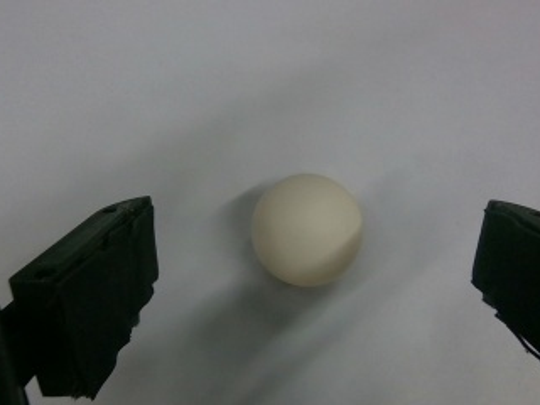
Q1. What distance is the point at column 255, row 338 from the camera at?
A. 138 millimetres B. 227 millimetres C. 84 millimetres
A1. A

Q2. Pick the nearer of the point at column 377, row 53 and the point at column 59, row 275.
A. the point at column 59, row 275 B. the point at column 377, row 53
A2. A

Q3. Distance between the point at column 90, row 345 and the point at column 274, row 373 please
A. 174 millimetres B. 367 millimetres C. 39 millimetres D. 82 millimetres
A3. D

Q4. Which object lies further away from the lens, the point at column 90, row 345 or the point at column 399, row 124?
A. the point at column 399, row 124 B. the point at column 90, row 345
A4. A

Q5. Let me know the depth of the point at column 274, row 373.
A. 66 millimetres B. 135 millimetres
A5. B

